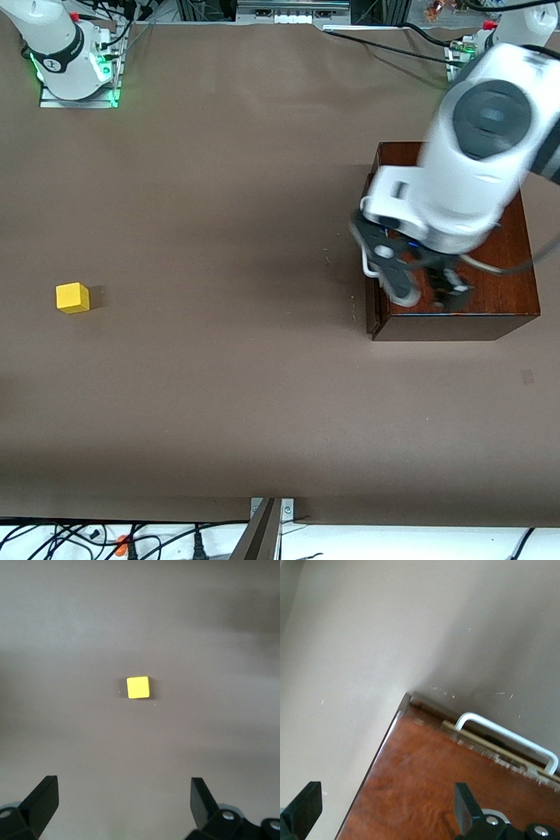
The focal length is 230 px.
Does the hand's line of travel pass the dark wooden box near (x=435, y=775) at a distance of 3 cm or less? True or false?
false
